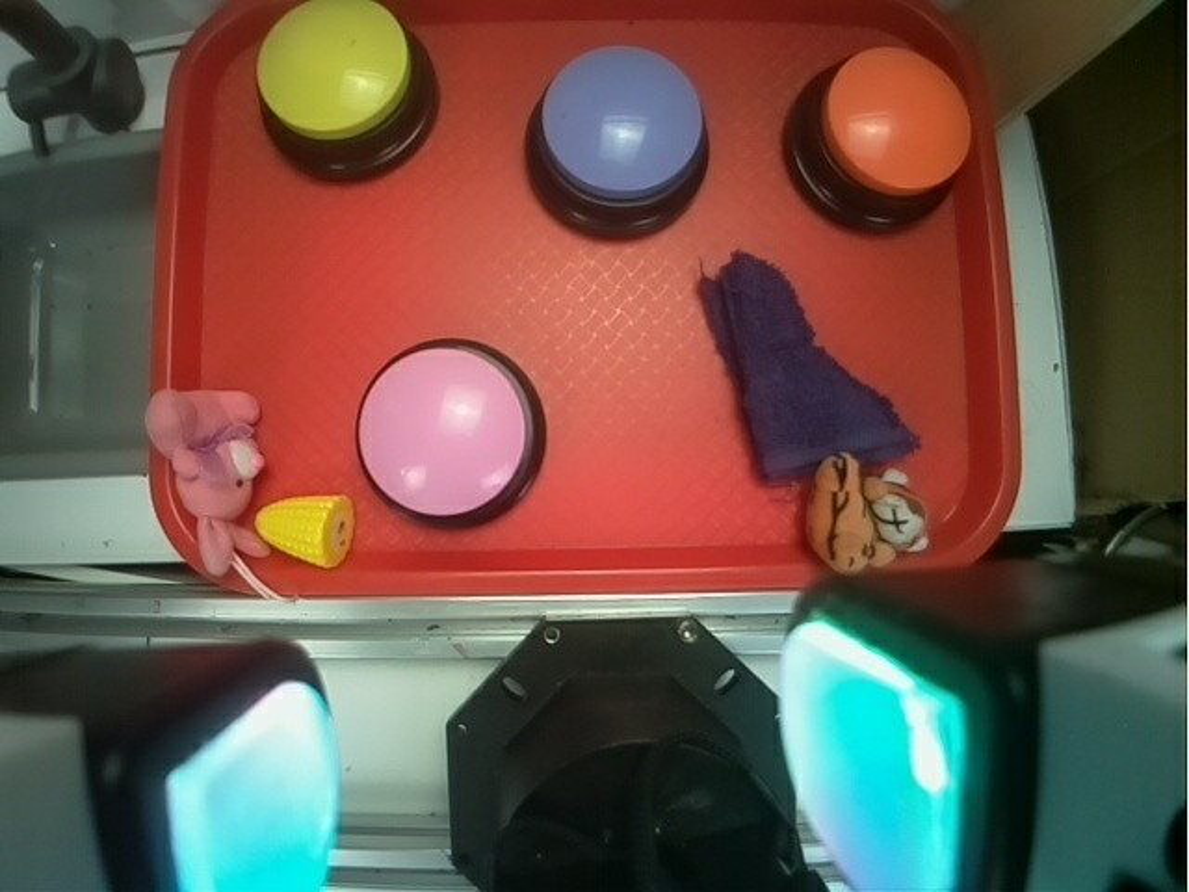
Quick check: is the pink button at x=448, y=428 more than 5.6 cm wide? Answer in JSON. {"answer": true}
The pink button at x=448, y=428 won't move. To reach it, does the purple button at x=617, y=127 go up or down in the image? Answer in JSON. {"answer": "down"}
